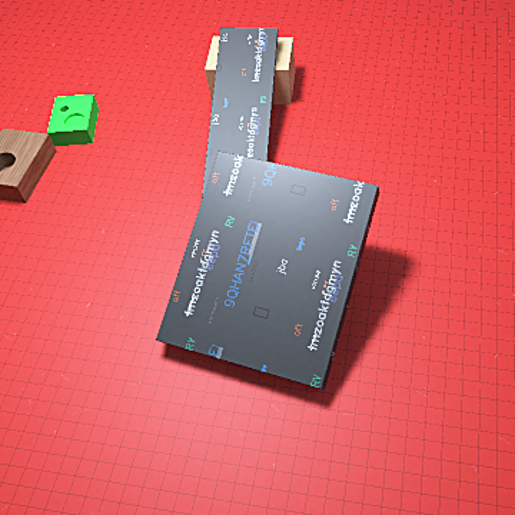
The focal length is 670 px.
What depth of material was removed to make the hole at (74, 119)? ~4 millimetres
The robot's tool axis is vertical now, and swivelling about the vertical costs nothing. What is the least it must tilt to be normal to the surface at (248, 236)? ~23 deg
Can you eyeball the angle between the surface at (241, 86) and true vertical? ~72 deg
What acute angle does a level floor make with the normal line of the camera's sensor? ~54 deg
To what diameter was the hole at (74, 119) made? ~23 millimetres
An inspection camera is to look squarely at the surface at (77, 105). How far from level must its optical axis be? ~90 deg
